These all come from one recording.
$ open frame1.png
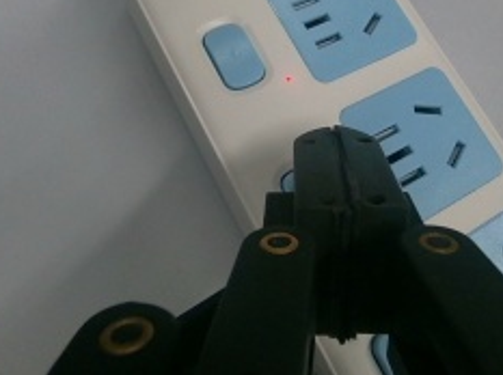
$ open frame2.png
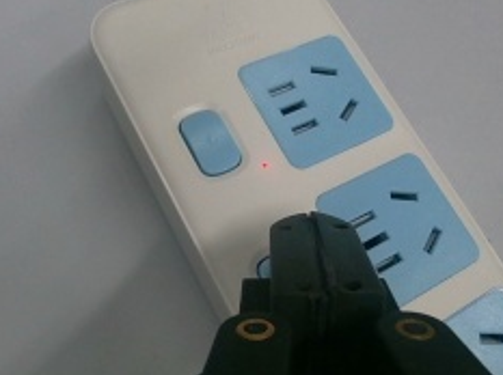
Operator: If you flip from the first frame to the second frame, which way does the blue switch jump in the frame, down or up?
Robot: down
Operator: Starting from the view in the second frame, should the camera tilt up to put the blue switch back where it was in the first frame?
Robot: no
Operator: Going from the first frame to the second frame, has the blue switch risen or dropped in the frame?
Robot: dropped
